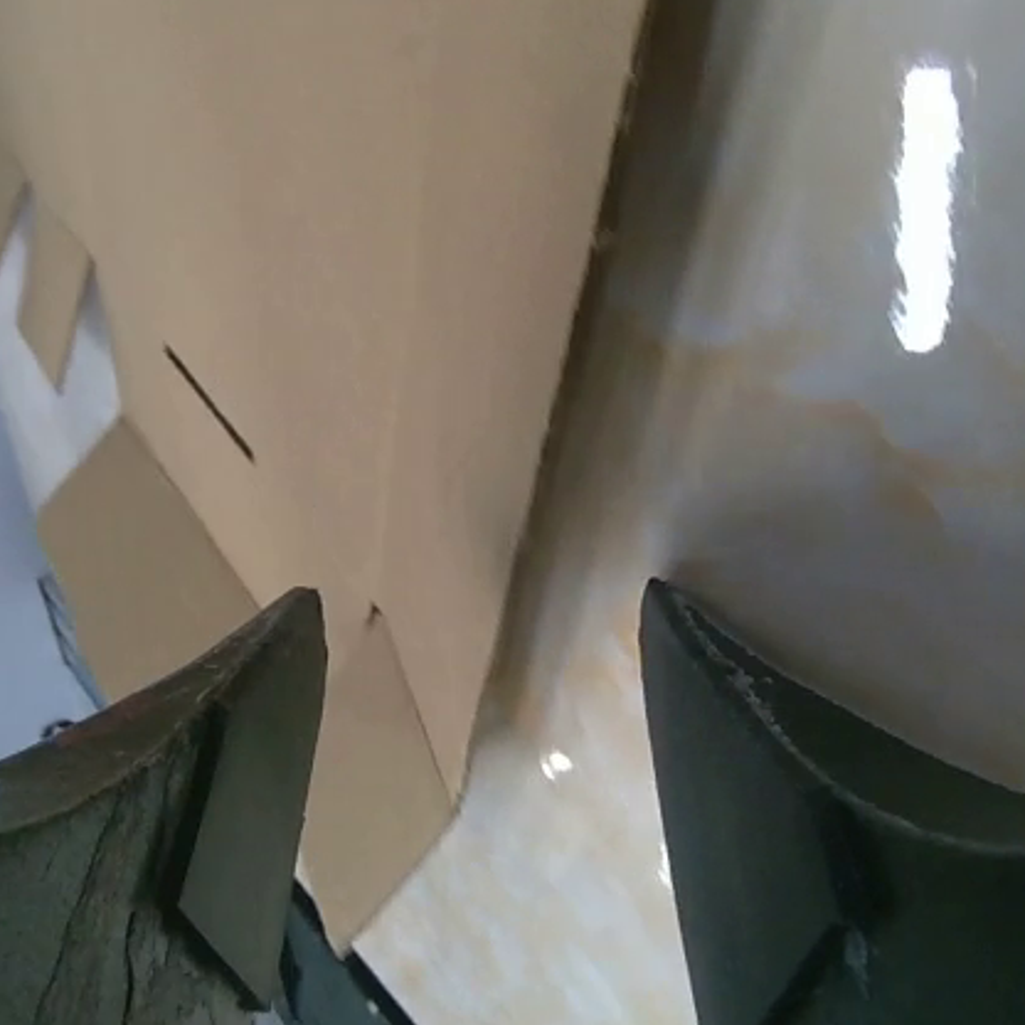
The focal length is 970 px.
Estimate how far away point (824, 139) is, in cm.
10.4
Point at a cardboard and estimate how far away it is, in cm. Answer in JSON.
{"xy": [57, 259], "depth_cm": 36.7}
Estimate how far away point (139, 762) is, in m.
0.081
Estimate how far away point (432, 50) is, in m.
0.152
